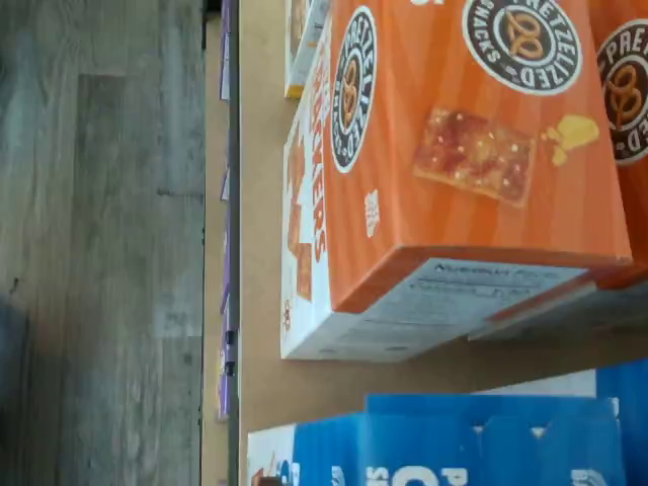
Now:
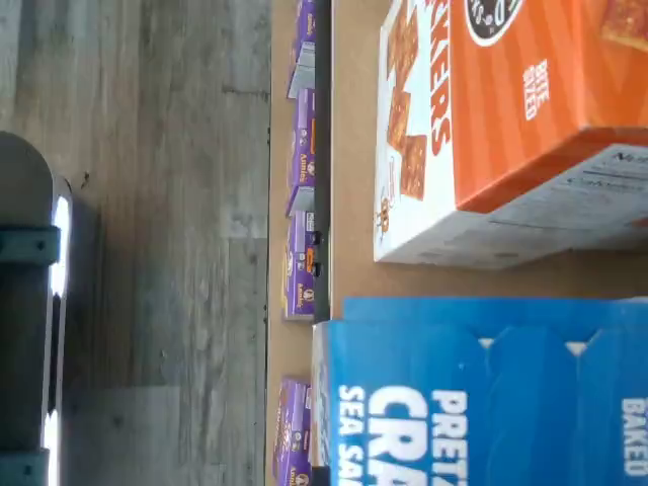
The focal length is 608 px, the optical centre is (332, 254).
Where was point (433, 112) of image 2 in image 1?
[315, 224]
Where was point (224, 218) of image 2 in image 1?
[158, 317]
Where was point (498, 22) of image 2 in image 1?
[350, 155]
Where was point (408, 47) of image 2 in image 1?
[299, 165]
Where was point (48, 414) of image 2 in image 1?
out of view
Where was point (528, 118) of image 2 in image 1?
[368, 236]
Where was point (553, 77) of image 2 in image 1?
[381, 204]
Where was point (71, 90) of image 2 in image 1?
[3, 196]
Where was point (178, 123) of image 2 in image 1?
[112, 225]
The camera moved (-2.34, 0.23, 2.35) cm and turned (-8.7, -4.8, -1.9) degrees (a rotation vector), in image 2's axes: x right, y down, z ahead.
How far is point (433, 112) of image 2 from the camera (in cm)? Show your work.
Same point in image 1: (315, 224)
Lens distortion: small
Corrected for the turn = (315, 224) rotated by (8.7, 4.8, 1.9) degrees = (369, 130)
Shift in x = 369 - 433 = -64 px
Pixels from centre = 369 - 332 = 37 px
Depth = (focal length * move right - pixels from centre * move ahead) / shift = (608 * (-2.34) - 37 * 2.35) / (-64) = (-1422.72 - 86.95) / (-64) = -1509.67 / (-64) = 23.6 cm
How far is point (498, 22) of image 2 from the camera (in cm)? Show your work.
Same point in image 1: (350, 155)
Lens distortion: small
Corrected for the turn = (350, 155) rotated by (8.7, 4.8, 1.9) degrees = (408, 58)
Shift in x = 408 - 498 = -90 px
Pixels from centre = 408 - 332 = 76 px
Depth = (focal length * move right - pixels from centre * move ahead) / shift = (608 * (-2.34) - 76 * 2.35) / (-90) = (-1422.72 - 178.6) / (-90) = -1601.32 / (-90) = 17.8 cm
